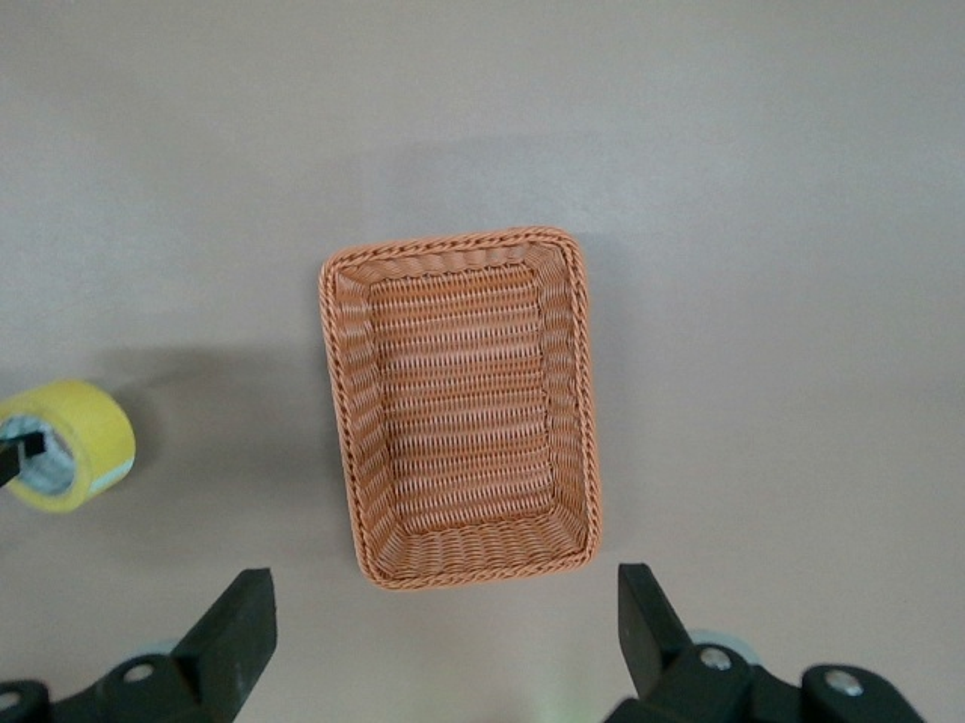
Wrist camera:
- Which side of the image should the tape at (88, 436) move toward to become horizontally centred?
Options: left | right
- right
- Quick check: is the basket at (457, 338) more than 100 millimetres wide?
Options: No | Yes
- Yes
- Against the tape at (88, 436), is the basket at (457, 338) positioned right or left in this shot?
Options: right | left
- right
